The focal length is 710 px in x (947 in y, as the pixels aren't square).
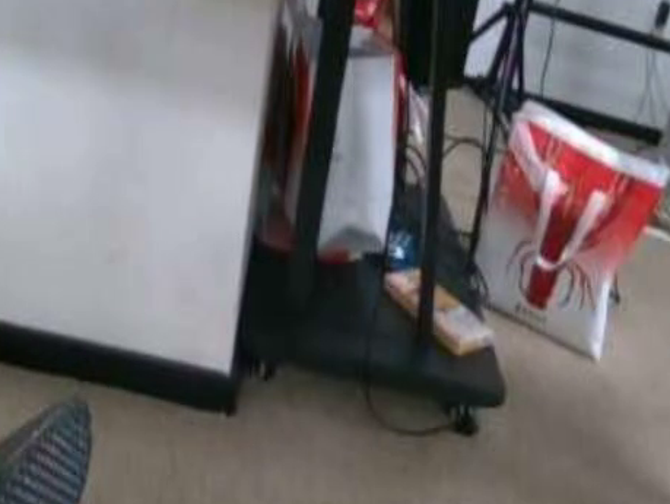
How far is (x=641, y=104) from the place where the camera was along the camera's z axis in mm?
2971

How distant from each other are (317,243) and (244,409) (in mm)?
208

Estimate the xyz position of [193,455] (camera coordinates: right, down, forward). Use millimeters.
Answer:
(-182, 199, 905)

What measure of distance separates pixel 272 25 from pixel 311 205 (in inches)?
9.43

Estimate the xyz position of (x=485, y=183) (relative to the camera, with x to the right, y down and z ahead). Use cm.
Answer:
(31.6, -10.2, 150.5)

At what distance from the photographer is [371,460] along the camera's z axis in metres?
0.979

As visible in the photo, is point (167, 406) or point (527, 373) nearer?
point (167, 406)

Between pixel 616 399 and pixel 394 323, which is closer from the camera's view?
pixel 394 323

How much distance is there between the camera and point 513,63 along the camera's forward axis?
66.14 inches

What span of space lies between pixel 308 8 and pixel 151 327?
0.568 metres

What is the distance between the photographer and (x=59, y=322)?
0.942 meters

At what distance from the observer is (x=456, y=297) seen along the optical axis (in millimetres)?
1232

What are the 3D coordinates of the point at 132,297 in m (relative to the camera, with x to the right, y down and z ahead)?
(-0.266, 0.047, 0.932)

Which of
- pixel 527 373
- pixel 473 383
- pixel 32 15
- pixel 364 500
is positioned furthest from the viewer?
pixel 527 373

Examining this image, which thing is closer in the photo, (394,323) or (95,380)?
(95,380)

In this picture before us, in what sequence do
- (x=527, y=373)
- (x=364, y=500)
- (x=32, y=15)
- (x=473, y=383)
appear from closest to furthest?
(x=32, y=15)
(x=364, y=500)
(x=473, y=383)
(x=527, y=373)

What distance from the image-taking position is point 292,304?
1058 millimetres

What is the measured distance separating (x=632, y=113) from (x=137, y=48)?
2608 millimetres

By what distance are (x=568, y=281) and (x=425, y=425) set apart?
432 mm

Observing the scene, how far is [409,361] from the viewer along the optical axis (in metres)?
1.055

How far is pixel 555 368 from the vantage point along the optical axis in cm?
131.2

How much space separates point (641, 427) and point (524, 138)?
0.447 metres

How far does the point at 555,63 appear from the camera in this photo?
114.80 inches
